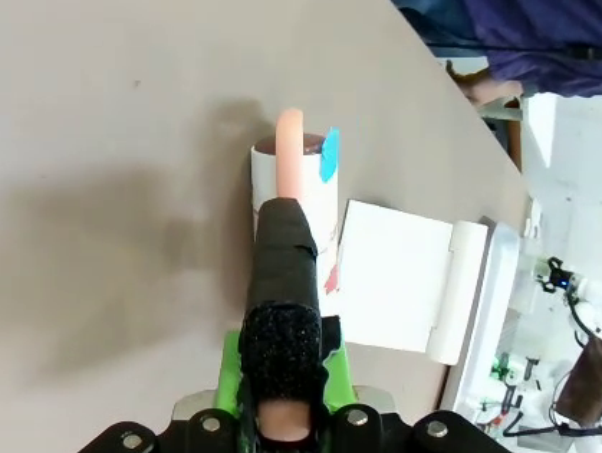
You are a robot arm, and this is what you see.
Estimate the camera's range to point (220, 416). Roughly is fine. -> 10 cm
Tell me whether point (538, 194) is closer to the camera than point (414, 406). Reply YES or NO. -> NO
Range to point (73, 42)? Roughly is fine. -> 17 cm
